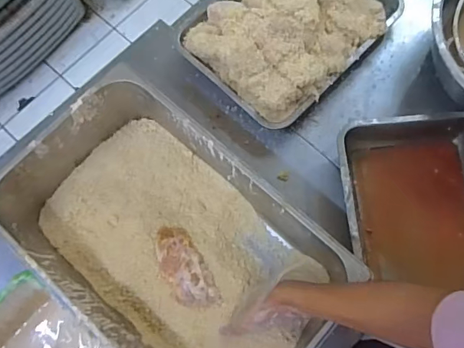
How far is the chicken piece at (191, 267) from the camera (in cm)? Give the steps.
Edge pixels: (162, 226), (206, 307)
Physical size ≈ 15.5 cm
Size in the image = √((206 - 162)² + (307 - 226)²) = 92 px
Focal length ≈ 450 px
Distance from the camera = focal length · physical size / size in the image = 450 · 15.5 / 92 = 75.8 cm
